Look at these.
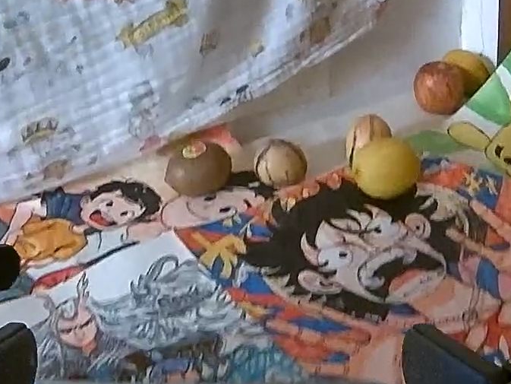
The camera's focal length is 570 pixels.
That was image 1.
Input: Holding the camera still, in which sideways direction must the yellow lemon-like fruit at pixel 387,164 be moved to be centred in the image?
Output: left
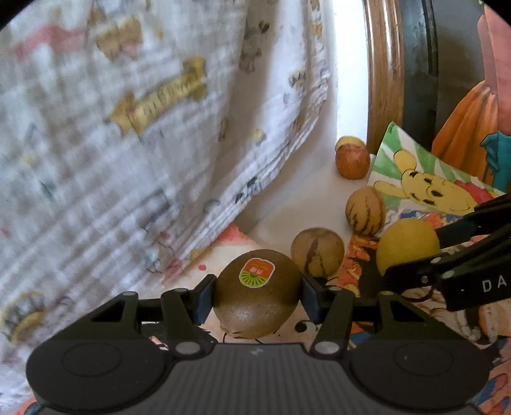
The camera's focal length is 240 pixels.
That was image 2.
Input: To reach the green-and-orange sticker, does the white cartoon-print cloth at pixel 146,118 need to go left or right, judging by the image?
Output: right
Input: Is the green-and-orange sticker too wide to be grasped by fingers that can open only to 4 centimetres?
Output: no
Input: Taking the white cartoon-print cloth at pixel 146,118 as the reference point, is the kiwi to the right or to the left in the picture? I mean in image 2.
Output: right
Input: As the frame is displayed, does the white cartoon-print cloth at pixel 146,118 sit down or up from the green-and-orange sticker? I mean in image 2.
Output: up
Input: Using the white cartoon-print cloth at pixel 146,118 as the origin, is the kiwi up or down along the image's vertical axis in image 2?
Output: down
